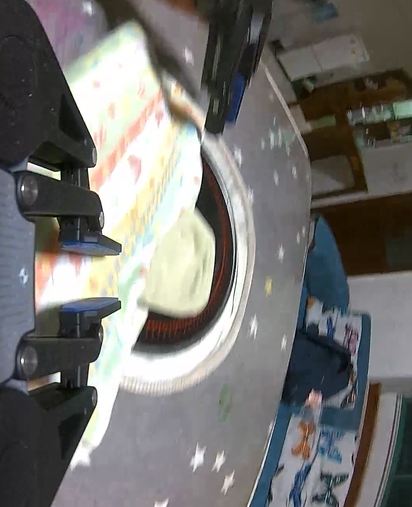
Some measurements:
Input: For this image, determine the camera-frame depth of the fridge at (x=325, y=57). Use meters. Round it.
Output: 3.44
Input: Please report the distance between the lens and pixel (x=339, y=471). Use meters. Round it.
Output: 1.11
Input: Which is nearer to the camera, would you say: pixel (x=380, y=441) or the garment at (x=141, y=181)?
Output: garment at (x=141, y=181)
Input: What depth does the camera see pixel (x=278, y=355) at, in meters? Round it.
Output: 0.42
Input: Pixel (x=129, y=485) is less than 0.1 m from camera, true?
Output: No.
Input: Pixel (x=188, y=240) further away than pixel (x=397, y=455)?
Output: No.
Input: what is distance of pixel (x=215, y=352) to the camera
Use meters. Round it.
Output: 0.29
